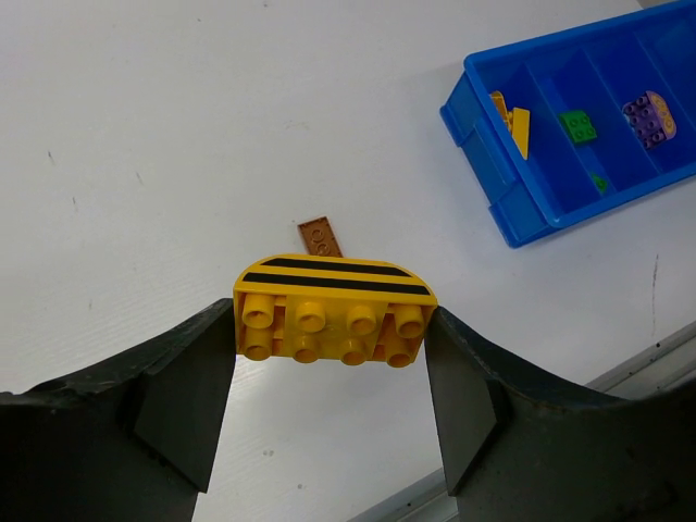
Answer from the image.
Query: Depth of pixel (557, 164) from the viewer in inches? Number only.
Result: 18.7
Query: Determine whether pixel (107, 164) is positioned farther from the camera than pixel (628, 95). Answer yes or no.
Result: No
Query: Taking depth into account, what's the distance between pixel (671, 26) and pixel (628, 95) in inches? Number only.
Result: 3.9
Query: Of pixel (283, 504) and pixel (593, 219), which has the smaller depth?
Result: pixel (283, 504)
